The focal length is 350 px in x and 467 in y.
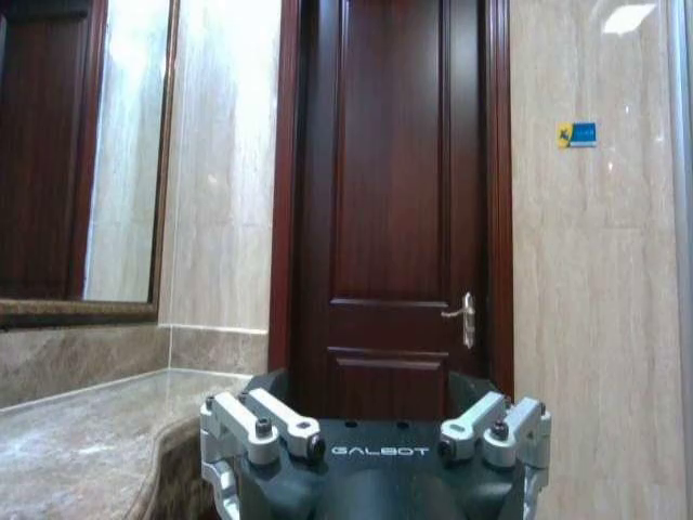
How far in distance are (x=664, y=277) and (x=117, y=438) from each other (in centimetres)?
158.9

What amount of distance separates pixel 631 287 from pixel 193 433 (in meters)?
1.373

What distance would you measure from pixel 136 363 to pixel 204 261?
353mm

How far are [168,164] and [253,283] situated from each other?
452mm

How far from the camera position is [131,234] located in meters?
1.384

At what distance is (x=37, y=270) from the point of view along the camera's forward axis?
150.4 cm

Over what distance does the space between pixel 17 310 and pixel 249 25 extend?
1.092 m

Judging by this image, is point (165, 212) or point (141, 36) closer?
point (165, 212)

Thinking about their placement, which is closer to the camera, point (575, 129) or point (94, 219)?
point (575, 129)

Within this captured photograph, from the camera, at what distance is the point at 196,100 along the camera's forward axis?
1.425 m

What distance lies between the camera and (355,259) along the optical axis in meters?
1.388

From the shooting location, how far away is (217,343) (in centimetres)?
129.1

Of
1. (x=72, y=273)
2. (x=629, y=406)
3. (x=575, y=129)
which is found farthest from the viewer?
(x=72, y=273)

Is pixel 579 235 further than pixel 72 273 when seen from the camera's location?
No

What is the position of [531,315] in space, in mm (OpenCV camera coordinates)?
(613, 134, 1201)

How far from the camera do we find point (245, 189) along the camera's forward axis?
1.361 metres

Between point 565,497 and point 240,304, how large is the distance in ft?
3.989

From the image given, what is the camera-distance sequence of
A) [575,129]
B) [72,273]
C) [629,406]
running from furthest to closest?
[72,273], [575,129], [629,406]

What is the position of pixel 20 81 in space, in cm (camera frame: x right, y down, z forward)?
(-154.2, -63.2, 162.3)

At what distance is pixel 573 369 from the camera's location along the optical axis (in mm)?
1173

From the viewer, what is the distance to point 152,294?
121.0 cm

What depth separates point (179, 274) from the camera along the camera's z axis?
135.2 centimetres

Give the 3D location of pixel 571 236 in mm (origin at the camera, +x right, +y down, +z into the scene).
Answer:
(758, -70, 1213)
